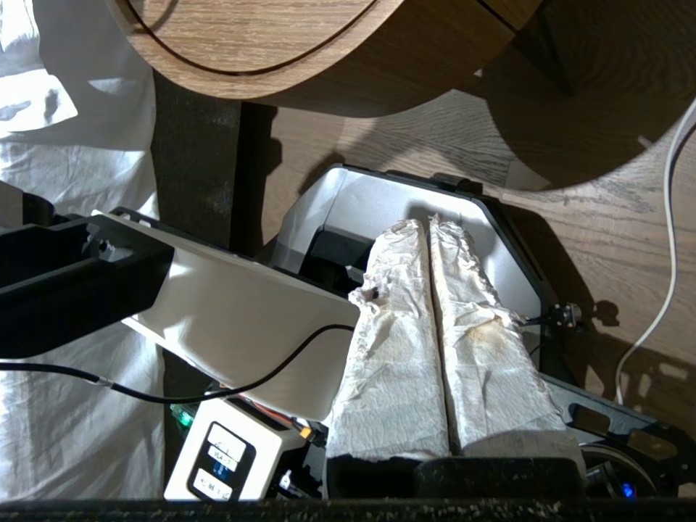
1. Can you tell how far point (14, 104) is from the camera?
Approximately 653 millimeters.
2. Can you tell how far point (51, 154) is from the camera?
Approximately 743 millimeters.
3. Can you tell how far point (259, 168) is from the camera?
Approximately 1141 millimeters.
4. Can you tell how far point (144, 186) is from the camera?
Approximately 870 millimeters.
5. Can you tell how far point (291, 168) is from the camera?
Approximately 1103 millimeters.
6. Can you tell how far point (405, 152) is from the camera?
Approximately 920 millimeters.
